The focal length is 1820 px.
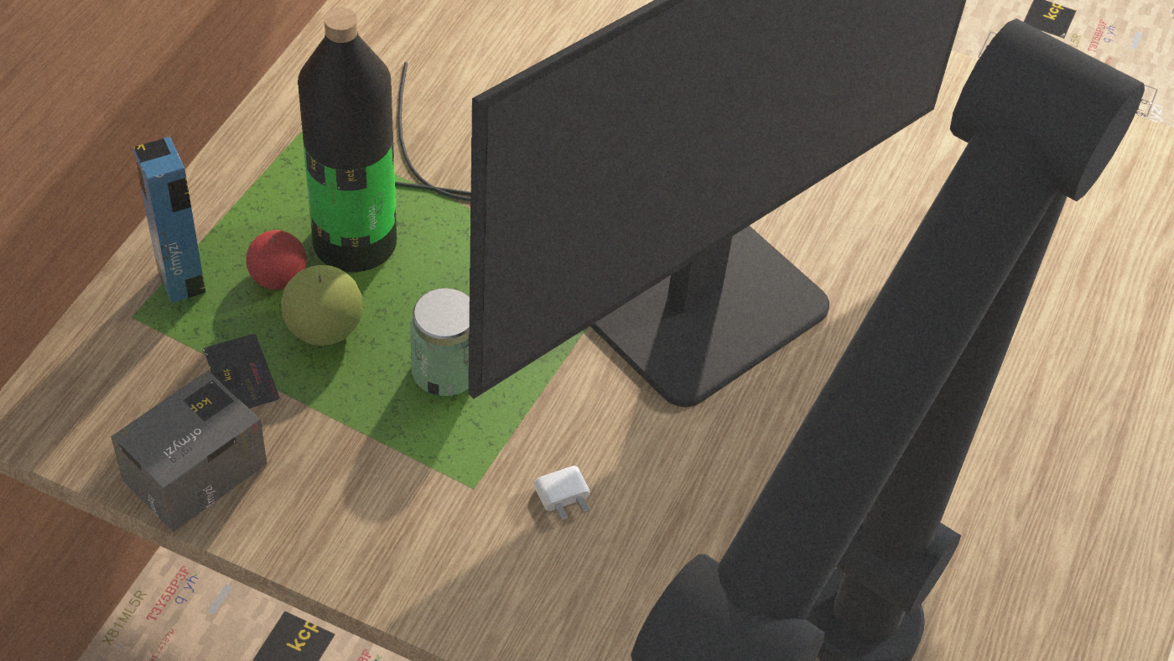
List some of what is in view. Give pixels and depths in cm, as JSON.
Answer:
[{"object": "box", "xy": [189, 450], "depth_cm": 164.5}, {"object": "monitor", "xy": [678, 177], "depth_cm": 163.9}]

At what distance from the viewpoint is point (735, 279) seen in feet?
6.20

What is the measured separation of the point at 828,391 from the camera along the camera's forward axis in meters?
1.09

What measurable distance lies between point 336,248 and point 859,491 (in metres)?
0.90

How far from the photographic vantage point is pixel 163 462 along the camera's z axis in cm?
163.5

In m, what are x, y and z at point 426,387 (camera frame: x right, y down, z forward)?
(-0.157, 0.056, 1.780)

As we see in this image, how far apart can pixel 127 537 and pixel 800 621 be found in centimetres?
171.8

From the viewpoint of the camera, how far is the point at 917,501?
1.42 metres

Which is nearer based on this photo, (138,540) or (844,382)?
(844,382)

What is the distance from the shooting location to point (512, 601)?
165.5 cm

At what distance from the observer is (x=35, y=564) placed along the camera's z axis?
7.736ft

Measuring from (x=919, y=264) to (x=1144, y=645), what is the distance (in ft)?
2.43

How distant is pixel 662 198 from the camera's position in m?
1.65

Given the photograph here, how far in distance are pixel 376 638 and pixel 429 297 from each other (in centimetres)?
32.8

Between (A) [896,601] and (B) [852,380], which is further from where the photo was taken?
(A) [896,601]

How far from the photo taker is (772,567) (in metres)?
1.06

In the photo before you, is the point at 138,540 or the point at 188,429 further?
the point at 138,540

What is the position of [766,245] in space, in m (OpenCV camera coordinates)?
(0.189, -0.090, 1.922)
